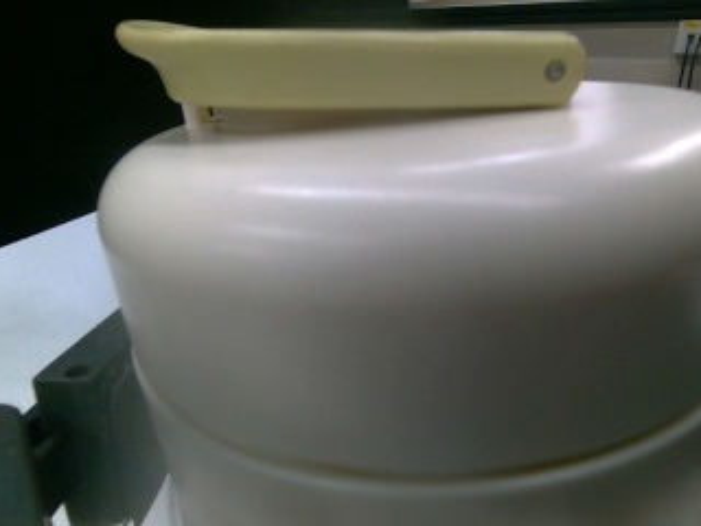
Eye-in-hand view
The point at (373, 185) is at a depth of 0.04 m.
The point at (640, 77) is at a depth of 1.14 m.
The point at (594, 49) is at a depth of 1.16 m.
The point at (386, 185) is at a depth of 0.04 m.
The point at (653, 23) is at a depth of 1.06 m.
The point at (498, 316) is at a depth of 0.04 m.
